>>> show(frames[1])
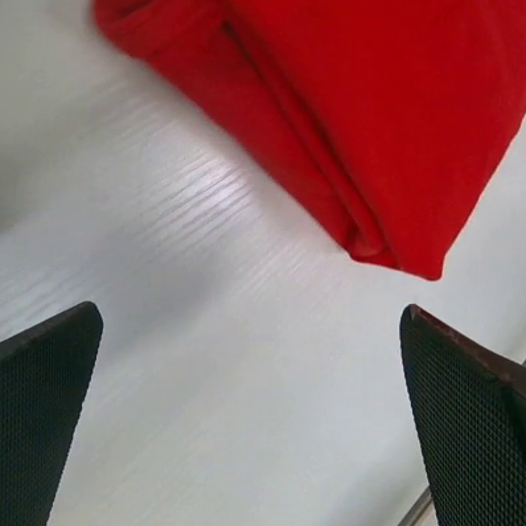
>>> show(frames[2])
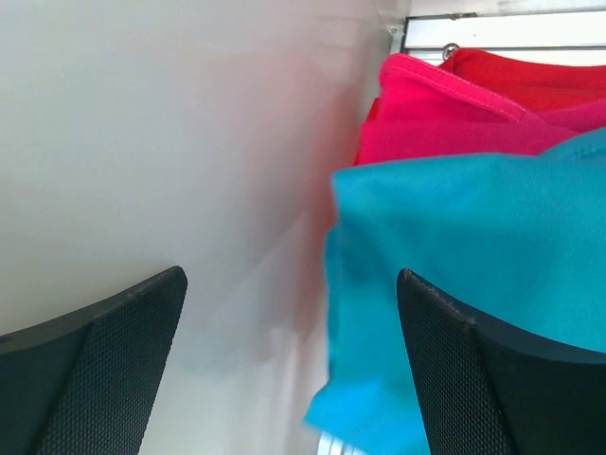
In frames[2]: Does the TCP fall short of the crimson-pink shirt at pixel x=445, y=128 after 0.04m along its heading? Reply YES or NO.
YES.
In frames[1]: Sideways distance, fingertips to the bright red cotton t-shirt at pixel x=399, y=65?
0.059m right.
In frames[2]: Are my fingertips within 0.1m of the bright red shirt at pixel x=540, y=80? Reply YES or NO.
NO.
